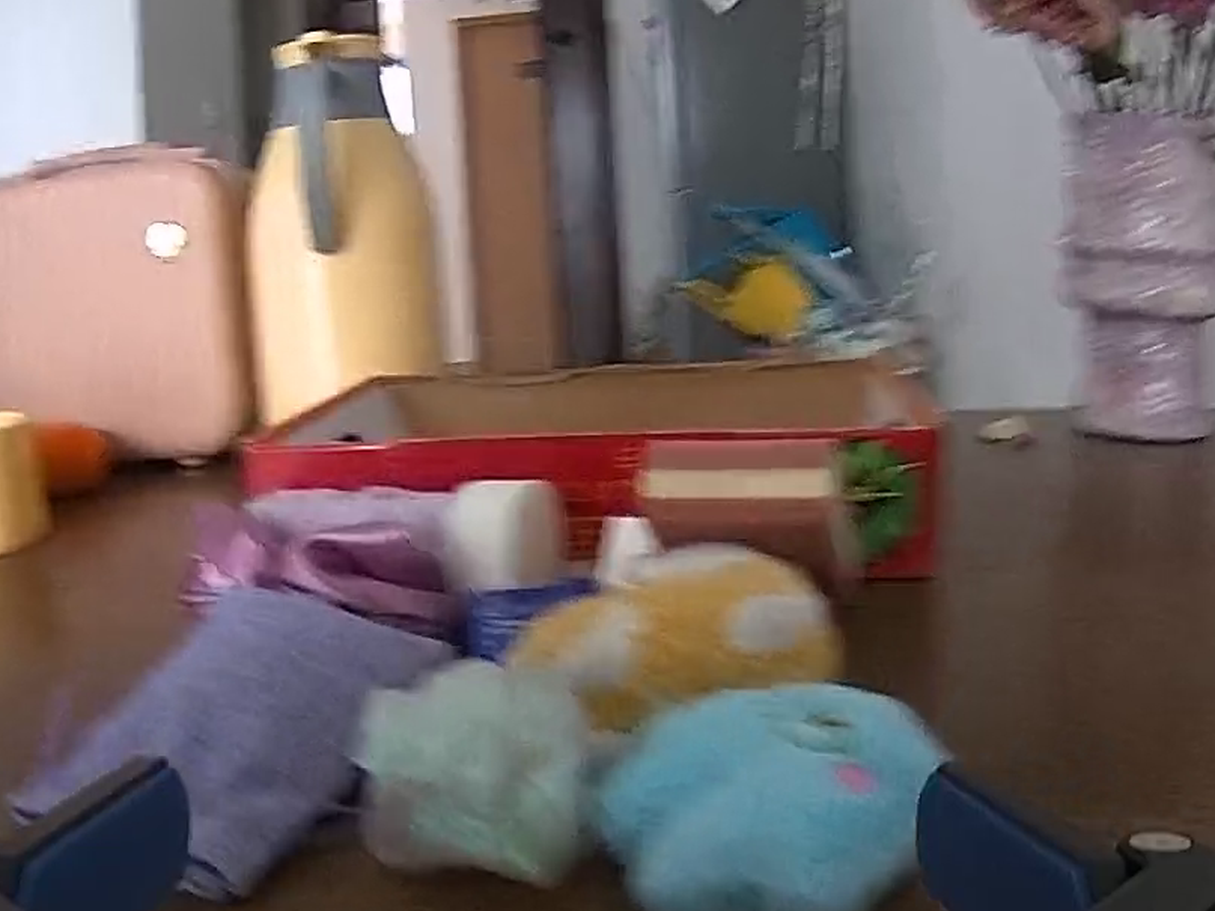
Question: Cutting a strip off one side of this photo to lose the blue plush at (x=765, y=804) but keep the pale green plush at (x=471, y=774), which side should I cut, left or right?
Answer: right

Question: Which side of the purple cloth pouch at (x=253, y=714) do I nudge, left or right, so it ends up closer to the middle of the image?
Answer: left

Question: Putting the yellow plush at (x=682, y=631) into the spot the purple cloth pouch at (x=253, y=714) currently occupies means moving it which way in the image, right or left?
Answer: left

